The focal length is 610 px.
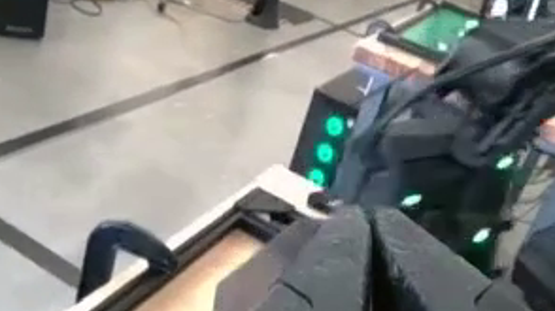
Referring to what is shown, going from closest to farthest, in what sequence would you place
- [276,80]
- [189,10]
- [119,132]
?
1. [119,132]
2. [276,80]
3. [189,10]

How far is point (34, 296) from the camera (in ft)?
5.75

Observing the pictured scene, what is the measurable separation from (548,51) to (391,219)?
34.8 centimetres

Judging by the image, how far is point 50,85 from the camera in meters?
2.87

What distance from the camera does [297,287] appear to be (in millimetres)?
74

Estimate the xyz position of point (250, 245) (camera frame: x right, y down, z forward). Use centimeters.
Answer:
(-3.2, 10.8, 74.5)

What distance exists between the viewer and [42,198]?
2.14 meters

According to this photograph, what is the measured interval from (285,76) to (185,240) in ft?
10.31

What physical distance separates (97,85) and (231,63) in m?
0.97

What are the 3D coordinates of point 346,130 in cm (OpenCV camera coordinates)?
(24.6, -8.8, 215.4)

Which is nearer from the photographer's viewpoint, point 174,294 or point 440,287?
point 440,287

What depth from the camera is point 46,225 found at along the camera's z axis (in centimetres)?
203.1

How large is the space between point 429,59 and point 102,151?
1.39m

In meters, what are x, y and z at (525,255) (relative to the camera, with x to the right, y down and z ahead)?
(0.260, 0.105, 0.627)

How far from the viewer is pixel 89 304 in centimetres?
59.0

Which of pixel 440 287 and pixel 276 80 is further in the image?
pixel 276 80

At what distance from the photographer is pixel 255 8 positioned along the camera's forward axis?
183.82 inches

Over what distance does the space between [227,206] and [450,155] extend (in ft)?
1.40

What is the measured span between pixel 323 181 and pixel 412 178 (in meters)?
1.91

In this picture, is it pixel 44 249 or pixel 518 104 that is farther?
pixel 44 249

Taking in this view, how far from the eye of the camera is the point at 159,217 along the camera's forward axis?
2.23m

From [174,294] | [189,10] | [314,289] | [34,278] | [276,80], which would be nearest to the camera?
[314,289]

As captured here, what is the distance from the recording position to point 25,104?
8.789 ft
